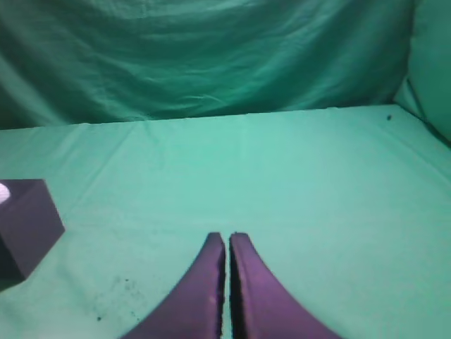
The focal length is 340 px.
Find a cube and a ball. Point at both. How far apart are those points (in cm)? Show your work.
Cube: pixel (25, 226), depth ≈ 37.7 cm
Ball: pixel (3, 192), depth ≈ 37.3 cm
Difference across the image ≈ 4.3 cm
Depth difference = 37.7 - 37.3 = 0.4 cm
Straight-line distance = sqrt(difference across the image^2 + depth difference^2) = sqrt(4.3^2 + 0.4^2) = 4.3 cm
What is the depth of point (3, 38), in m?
0.662
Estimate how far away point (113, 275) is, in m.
0.363
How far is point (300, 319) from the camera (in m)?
0.068
